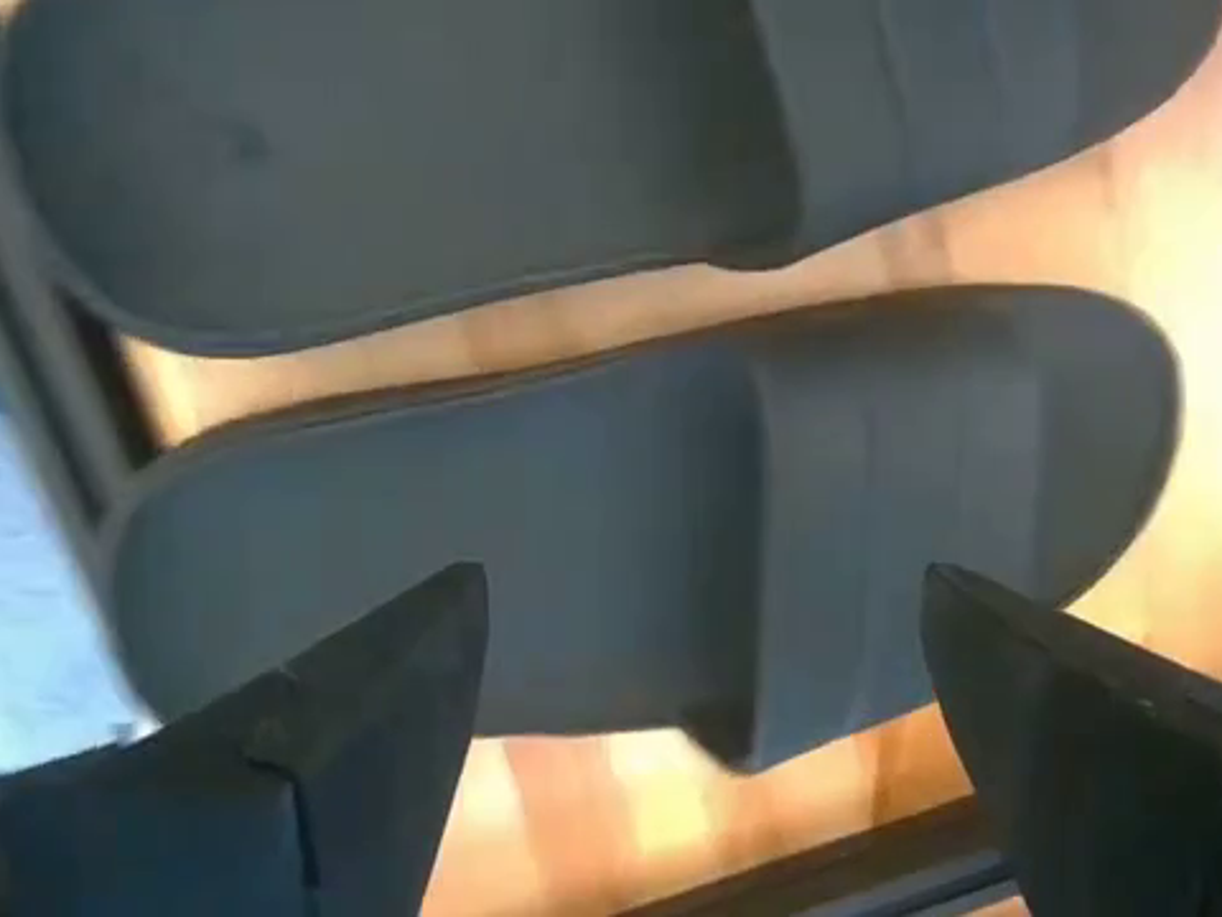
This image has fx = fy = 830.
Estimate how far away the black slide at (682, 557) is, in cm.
20.6
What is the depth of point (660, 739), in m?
0.22
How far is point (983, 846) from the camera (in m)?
0.22
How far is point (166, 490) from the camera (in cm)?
18.0
